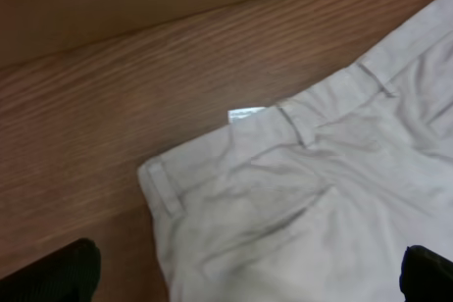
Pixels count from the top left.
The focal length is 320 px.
- Which side border of the image, left or right, has less space between it and the shorts near (406, 157)?
= right
- To move the shorts near (406, 157) farther from the frame's centre, would a left or right pan of the camera help?
= left
